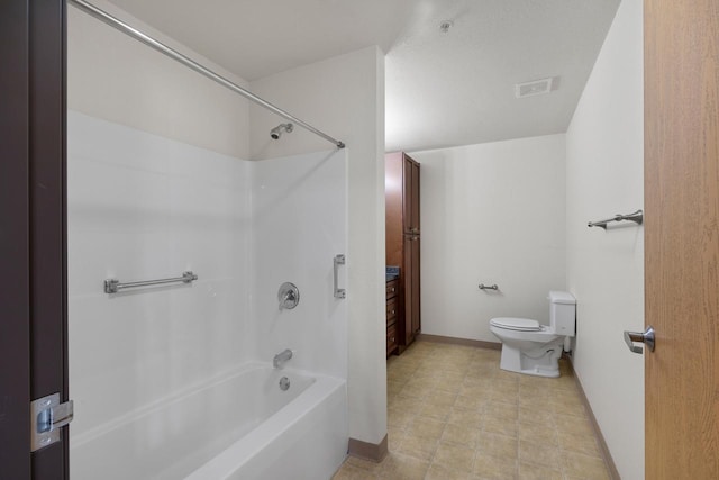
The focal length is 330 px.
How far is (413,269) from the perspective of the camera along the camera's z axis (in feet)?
12.6

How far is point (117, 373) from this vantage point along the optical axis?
155cm

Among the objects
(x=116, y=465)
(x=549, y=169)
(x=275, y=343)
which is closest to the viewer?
(x=116, y=465)

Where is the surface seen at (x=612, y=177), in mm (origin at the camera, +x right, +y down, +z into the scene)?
(1308, -325, 1686)

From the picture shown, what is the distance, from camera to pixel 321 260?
2023 mm

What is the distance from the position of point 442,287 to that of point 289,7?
10.6 feet

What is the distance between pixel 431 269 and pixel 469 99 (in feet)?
6.77

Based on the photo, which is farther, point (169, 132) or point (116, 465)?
point (169, 132)

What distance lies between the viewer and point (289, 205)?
2139 mm

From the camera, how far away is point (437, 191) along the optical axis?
3.99m

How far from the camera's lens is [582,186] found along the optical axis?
2.52 m

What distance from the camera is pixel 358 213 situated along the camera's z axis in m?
1.92

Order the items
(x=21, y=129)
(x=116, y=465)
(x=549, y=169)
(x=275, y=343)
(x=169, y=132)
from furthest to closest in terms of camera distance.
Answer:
(x=549, y=169) → (x=275, y=343) → (x=169, y=132) → (x=116, y=465) → (x=21, y=129)

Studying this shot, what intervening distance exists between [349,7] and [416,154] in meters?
2.62

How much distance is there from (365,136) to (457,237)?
2.37m

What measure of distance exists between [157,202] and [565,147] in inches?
146

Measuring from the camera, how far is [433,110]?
9.29 ft

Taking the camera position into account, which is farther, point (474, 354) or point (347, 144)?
point (474, 354)

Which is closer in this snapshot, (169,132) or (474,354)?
(169,132)

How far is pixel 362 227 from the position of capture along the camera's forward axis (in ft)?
6.29

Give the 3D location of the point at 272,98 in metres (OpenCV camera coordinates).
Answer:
(-0.60, -0.98, 2.26)

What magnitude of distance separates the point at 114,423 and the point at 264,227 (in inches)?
50.4

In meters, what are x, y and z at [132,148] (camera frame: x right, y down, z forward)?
(-1.13, -0.45, 1.62)
